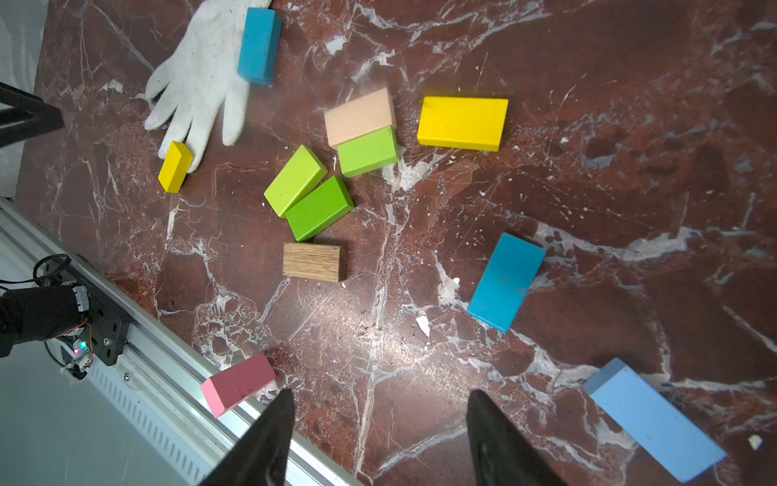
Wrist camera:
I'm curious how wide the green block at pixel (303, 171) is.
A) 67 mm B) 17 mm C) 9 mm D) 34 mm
D

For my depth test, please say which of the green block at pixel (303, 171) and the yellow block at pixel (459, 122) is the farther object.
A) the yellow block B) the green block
B

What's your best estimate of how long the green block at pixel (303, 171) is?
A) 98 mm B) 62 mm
B

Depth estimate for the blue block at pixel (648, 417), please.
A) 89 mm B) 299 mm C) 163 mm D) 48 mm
C

